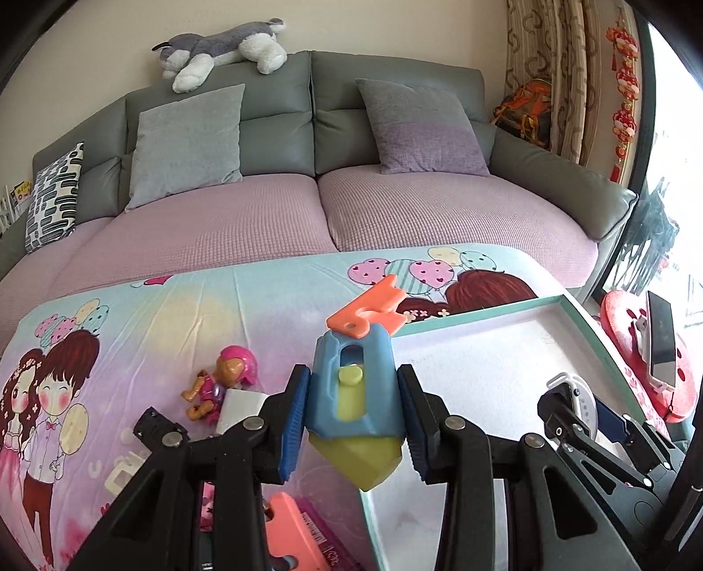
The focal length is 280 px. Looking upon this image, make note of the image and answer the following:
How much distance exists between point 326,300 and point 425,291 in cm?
12.3

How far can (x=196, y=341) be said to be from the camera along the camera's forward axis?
266 mm

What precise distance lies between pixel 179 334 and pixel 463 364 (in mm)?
313

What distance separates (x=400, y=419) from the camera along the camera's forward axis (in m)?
0.09

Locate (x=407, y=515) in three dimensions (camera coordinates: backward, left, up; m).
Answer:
(-0.141, -0.041, -0.163)

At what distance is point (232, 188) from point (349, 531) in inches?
30.12

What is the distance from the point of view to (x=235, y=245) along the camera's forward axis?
17.65 inches

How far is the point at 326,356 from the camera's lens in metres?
0.12

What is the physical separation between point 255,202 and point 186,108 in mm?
514

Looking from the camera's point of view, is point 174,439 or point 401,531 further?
point 401,531

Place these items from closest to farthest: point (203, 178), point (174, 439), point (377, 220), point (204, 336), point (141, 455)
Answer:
point (174, 439)
point (141, 455)
point (204, 336)
point (377, 220)
point (203, 178)

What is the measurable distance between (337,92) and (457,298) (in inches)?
35.92

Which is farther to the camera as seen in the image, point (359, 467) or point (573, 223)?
point (573, 223)

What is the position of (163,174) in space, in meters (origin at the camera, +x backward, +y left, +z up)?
(-0.635, 0.563, 0.345)

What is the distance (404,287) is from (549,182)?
32.74 inches

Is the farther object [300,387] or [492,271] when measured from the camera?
[492,271]

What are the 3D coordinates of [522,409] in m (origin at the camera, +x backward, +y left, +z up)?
(-0.198, -0.159, -0.112)

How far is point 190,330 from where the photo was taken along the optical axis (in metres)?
0.28

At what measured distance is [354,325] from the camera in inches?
5.52

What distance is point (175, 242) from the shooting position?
46.0cm

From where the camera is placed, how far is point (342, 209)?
1.961 feet

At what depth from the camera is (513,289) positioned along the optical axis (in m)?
0.33

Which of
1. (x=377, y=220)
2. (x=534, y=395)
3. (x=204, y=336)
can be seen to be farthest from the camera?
(x=377, y=220)
